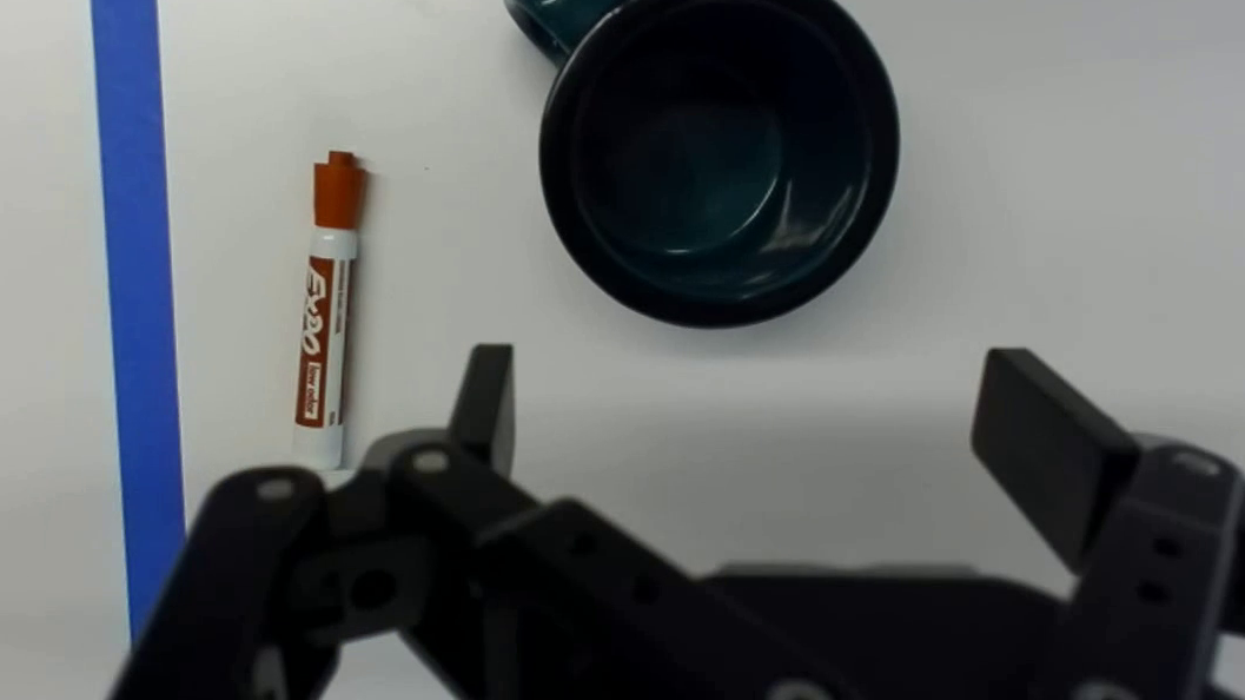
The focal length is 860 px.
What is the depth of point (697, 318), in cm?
25.4
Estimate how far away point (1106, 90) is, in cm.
33.7
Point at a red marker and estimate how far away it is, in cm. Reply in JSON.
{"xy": [335, 177], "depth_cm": 31.2}
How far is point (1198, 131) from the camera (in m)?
0.341
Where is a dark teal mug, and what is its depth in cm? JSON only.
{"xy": [722, 112], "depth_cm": 31.7}
